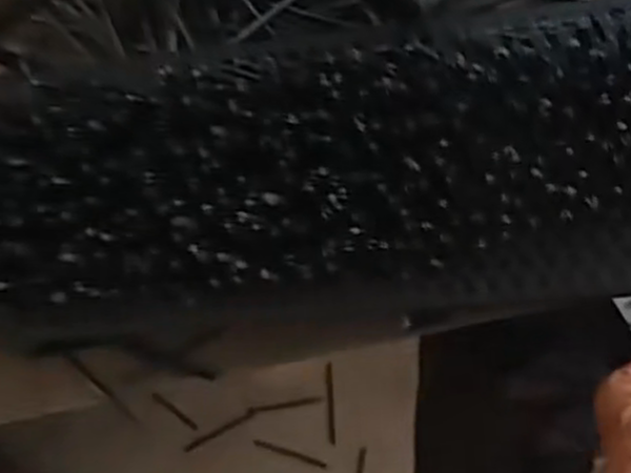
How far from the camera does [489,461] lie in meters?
0.465

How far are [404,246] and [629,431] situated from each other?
12.3cm

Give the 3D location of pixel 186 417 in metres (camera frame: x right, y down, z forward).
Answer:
(-0.150, 0.230, 1.153)

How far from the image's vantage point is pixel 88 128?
0.429m

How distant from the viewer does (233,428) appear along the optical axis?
114.6 cm

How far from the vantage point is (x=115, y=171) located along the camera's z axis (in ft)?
1.379

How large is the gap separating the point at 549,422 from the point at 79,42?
1.236 feet

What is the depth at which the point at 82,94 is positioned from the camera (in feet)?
1.432

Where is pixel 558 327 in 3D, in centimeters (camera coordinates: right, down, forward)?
(14.5, 5.5, 47.3)

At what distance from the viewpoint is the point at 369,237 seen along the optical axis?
1.219ft

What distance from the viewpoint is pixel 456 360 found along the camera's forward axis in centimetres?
50.7

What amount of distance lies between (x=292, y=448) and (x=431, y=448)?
62.9 centimetres

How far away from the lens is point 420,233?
363 mm

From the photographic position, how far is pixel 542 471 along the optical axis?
0.431 metres

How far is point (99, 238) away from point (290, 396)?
722 mm

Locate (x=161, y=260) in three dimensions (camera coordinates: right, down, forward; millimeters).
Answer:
(-66, 10, 412)
